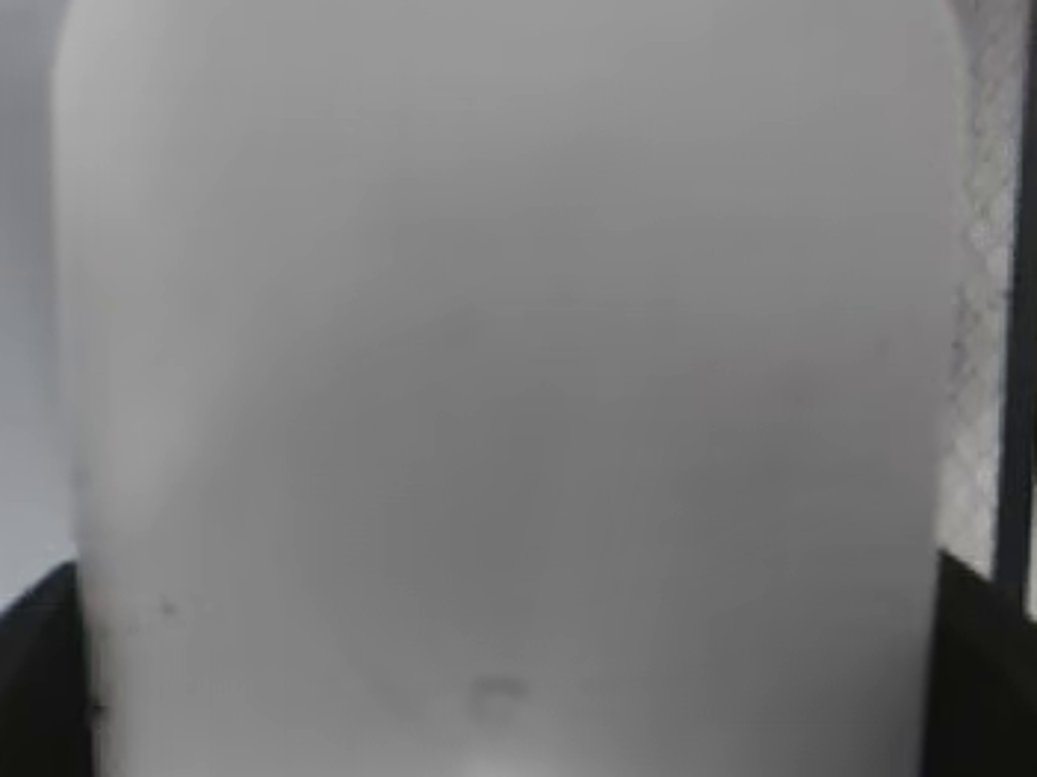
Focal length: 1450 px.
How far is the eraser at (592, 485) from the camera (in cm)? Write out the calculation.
True size: about 5.7 cm
Edge pixels: (78, 485), (935, 485)
Size in the image = 935 - 78 = 857 px
Depth = focal length * true size / size in the image = 1450 * 5.7 / 857 = 9.6 cm
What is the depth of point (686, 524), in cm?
9.7
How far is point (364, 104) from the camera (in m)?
0.092
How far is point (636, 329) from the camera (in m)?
0.094
